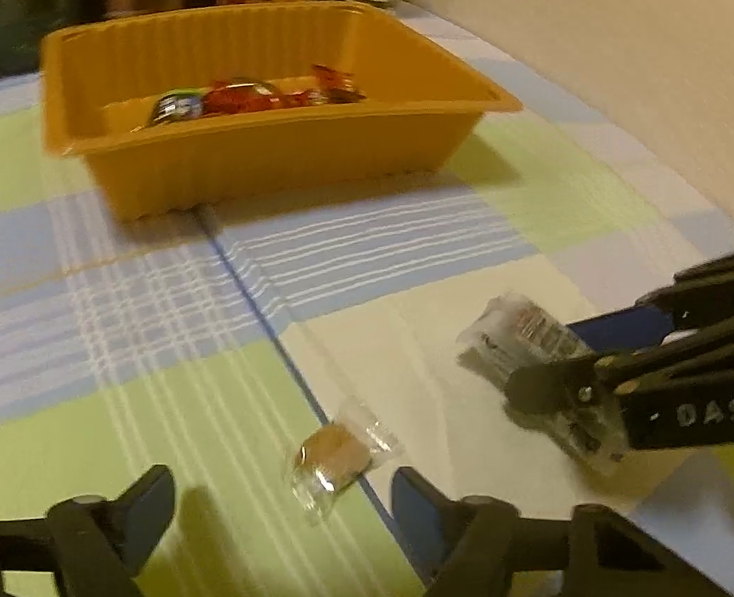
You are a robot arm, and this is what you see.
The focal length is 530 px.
How far away from the viewer does point 640,388 sit?
=> 0.133 m
Any idea how far point 640,388 is from point 317,47?
=> 0.383 m
Which of these two is further from the camera: point 131,283, point 700,207?
=> Point 700,207
From the camera, how far is point 317,47?
=> 0.411 m
Estimate the distance between the camera and point 67,306.
=> 0.212 m
